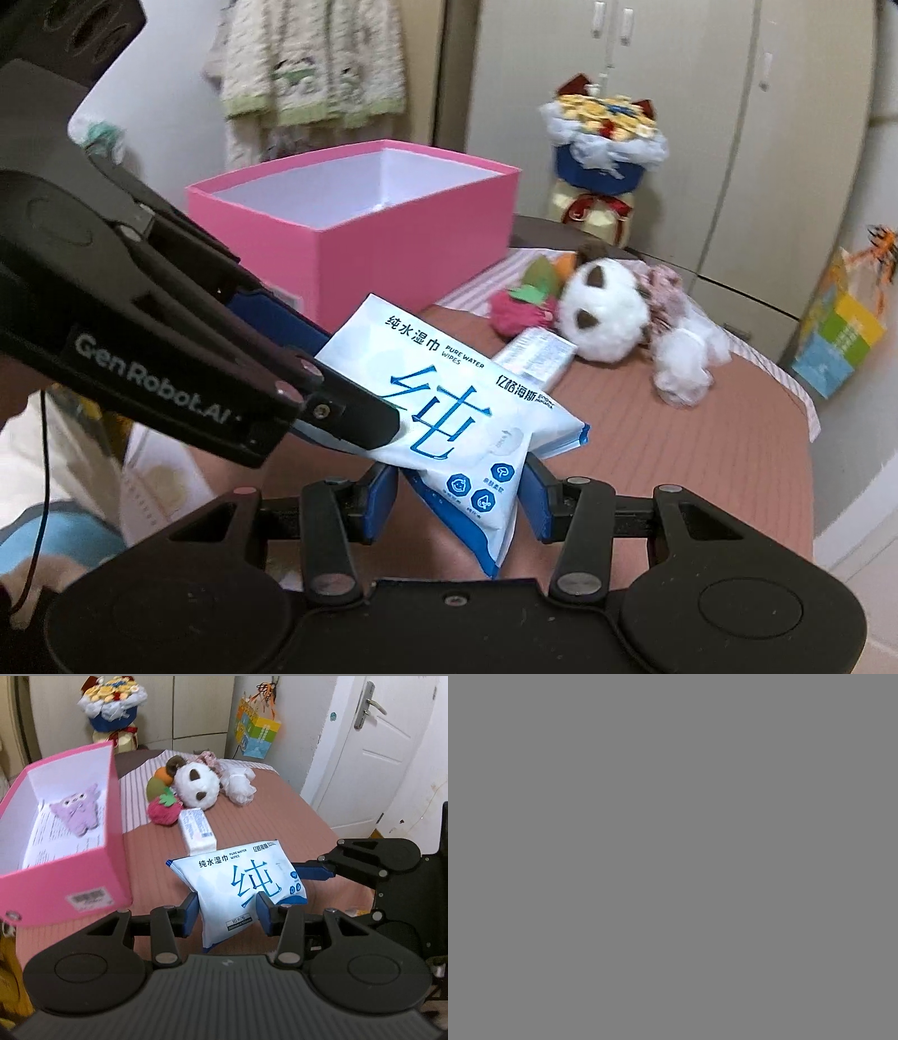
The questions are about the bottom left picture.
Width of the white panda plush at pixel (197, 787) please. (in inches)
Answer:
3.3 inches
